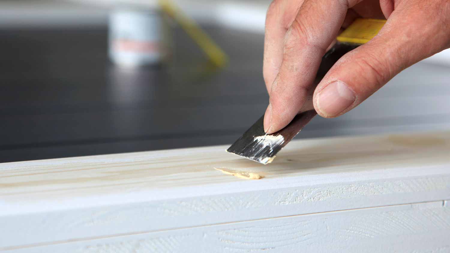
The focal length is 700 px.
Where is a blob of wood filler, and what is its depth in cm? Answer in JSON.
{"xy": [241, 174], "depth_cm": 33.1}
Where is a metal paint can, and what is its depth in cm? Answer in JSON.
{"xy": [136, 37], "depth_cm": 97.7}
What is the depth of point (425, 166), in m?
0.342
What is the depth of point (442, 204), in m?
0.341
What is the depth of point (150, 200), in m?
0.299
